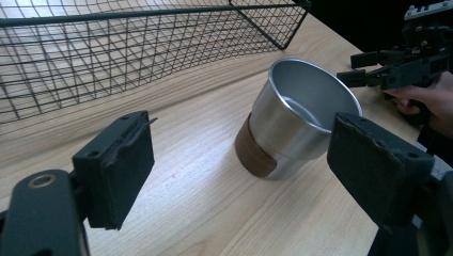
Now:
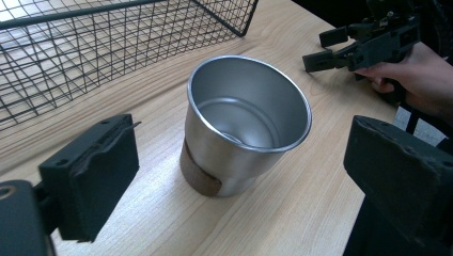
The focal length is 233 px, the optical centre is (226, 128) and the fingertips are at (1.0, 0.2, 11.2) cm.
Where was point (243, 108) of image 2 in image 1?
[295, 106]
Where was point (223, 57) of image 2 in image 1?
[291, 59]
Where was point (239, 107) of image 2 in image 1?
[292, 105]
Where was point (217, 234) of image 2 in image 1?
[266, 209]
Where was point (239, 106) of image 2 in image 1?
[292, 104]
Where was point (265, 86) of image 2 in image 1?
[319, 89]
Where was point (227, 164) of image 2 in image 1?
[288, 142]
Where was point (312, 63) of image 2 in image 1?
[346, 80]
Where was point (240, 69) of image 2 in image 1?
[301, 73]
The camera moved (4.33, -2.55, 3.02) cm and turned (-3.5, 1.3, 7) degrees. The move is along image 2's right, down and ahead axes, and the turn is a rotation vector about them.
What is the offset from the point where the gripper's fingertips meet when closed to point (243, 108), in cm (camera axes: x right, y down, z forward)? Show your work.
In image 1: (295, 106)
Lens distortion: small
With the camera's turn undone = (295, 106) rotated by (3.5, -1.3, -7) degrees = (286, 84)
Parallax in x = 286 - 243 = 43 px
Pixels from centre = 286 - 226 = 60 px
Depth = (focal length * move right - pixels from centre * move ahead) / parallax = (233 * 4.33 - 60 * 3.02) / 43 = (1008.89 - 181.2) / 43 = 827.69 / 43 = 19.2 cm
Right of the camera = (x - centre x) * depth / focal length = (243 - 226) * 19.2 / 233 = 1.4 cm
Down from the camera = (y - centre y) * depth / focal length = (108 - 128) * 19.2 / 233 = -1.6 cm
Offset = (right, down, depth) - fingertips = (1.4, -1.6, 19.2) - (1.0, 0.2, 11.2) = (0.4, -1.8, 8.0) cm
Would closing now pinch that exact spot? no
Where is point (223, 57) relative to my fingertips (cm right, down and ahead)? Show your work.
In image 1: (291, 59)
Lens distortion: small
With the camera's turn undone = (291, 59) rotated by (3.5, -1.3, -7) degrees = (277, 36)
Parallax in x = 277 - 223 = 54 px
Pixels from centre = 277 - 226 = 51 px
Depth = (focal length * move right - pixels from centre * move ahead) / parallax = (233 * 4.33 - 51 * 3.02) / 54 = (1008.89 - 154.02) / 54 = 854.87 / 54 = 15.8 cm
Right of the camera = (x - centre x) * depth / focal length = (223 - 226) * 15.8 / 233 = -0.2 cm
Down from the camera = (y - centre y) * depth / focal length = (57 - 128) * 15.8 / 233 = -4.8 cm
Offset = (right, down, depth) - fingertips = (-0.2, -4.8, 15.8) - (1.0, 0.2, 11.2) = (-1.2, -5.0, 4.6) cm
Would closing now pinch that exact spot? no
